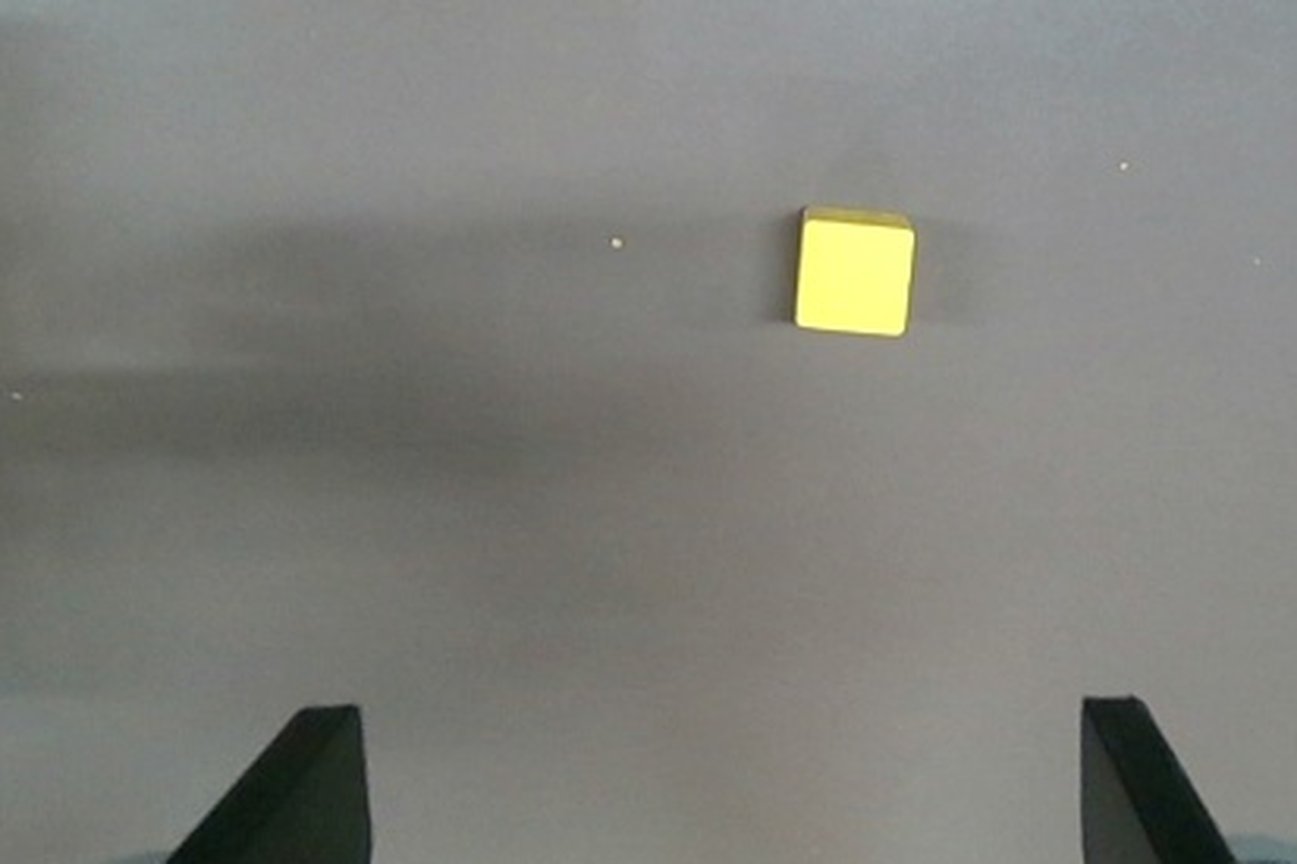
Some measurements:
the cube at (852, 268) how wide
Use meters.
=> 0.052 meters
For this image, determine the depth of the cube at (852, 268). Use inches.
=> 21.4 inches
